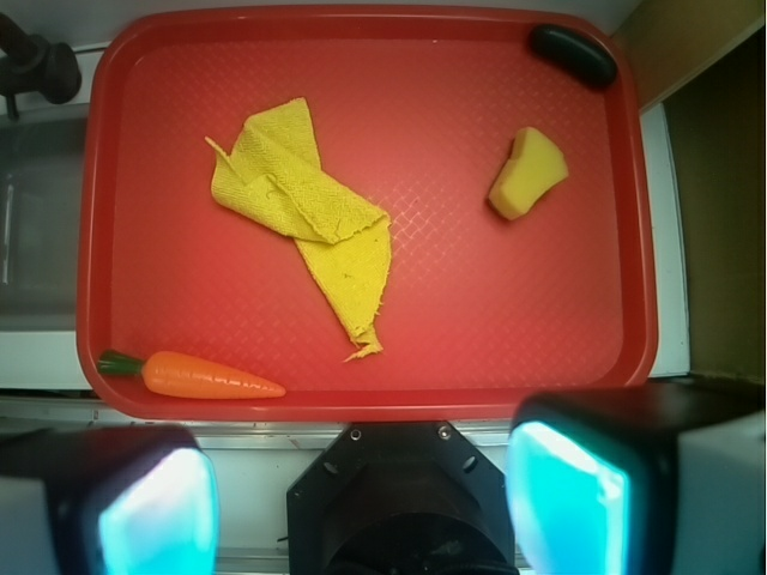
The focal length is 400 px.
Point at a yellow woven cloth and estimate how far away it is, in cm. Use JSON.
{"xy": [305, 204], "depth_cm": 28.0}
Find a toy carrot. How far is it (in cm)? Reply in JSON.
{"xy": [198, 375], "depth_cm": 26.4}
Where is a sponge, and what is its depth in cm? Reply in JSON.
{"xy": [529, 174], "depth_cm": 27.9}
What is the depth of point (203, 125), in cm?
29.8
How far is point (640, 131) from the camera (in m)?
0.29
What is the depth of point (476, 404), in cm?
26.9
